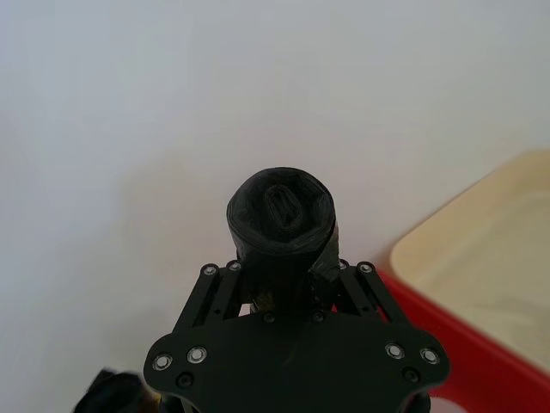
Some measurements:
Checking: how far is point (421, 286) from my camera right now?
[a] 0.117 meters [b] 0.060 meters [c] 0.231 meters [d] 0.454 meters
d
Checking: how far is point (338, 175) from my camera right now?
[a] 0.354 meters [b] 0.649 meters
a
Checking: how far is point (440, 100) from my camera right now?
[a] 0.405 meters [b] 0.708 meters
a
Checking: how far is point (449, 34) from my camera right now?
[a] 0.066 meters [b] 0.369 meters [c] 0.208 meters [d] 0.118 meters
b
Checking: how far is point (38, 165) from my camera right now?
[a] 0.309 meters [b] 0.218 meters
b
